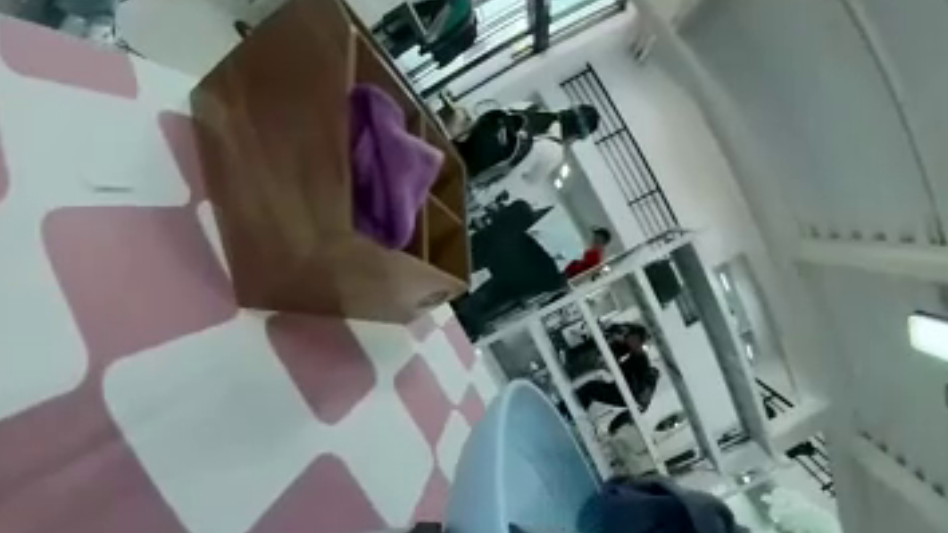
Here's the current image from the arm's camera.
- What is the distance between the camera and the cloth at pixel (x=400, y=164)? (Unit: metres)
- The cloth at pixel (x=400, y=164) is at a depth of 0.178 m.
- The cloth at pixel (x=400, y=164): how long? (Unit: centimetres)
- Taking its longest dimension, the cloth at pixel (x=400, y=164) measures about 7.2 cm.
